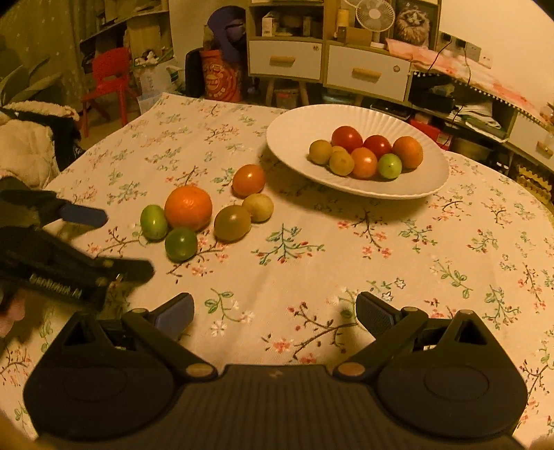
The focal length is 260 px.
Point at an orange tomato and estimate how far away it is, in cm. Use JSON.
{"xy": [248, 180], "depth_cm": 24.0}
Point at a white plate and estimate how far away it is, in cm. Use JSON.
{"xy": [426, 183], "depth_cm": 21.9}
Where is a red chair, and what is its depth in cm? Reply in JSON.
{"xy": [107, 80], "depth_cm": 116.9}
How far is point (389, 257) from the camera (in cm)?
19.7
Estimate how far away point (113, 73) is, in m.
1.158
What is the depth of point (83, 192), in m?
0.268
